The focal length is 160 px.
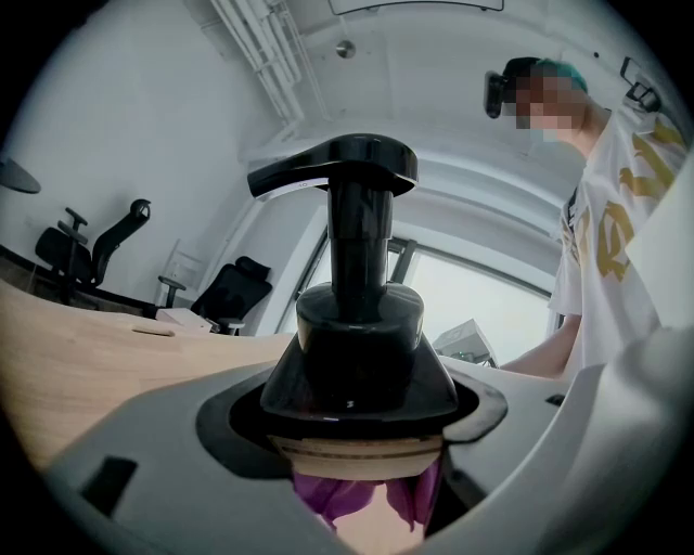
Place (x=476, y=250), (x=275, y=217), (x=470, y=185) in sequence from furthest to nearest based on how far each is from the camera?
1. (x=275, y=217)
2. (x=476, y=250)
3. (x=470, y=185)

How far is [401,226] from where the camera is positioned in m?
1.331

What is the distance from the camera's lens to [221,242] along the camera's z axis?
4.695 ft

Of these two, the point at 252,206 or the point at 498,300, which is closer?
the point at 498,300

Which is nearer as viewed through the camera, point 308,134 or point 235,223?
point 235,223

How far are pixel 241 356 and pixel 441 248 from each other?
157.5 centimetres

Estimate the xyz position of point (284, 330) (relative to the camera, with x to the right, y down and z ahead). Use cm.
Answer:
(-69.8, 53.2, 155.2)

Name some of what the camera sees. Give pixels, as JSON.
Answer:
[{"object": "black pump-top soap dispenser", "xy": [349, 326]}]

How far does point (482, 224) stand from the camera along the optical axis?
3.564 feet

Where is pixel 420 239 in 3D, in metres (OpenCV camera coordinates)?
(0.603, -0.352, 1.403)

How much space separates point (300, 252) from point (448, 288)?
1.399 metres

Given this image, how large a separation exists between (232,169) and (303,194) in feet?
3.084

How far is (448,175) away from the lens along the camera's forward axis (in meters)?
0.911

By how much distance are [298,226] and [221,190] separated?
1077 mm

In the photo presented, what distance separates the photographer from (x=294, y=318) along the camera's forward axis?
157.8 centimetres

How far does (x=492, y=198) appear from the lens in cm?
83.8

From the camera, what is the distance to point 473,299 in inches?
49.51

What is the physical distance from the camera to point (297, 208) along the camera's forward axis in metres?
1.582
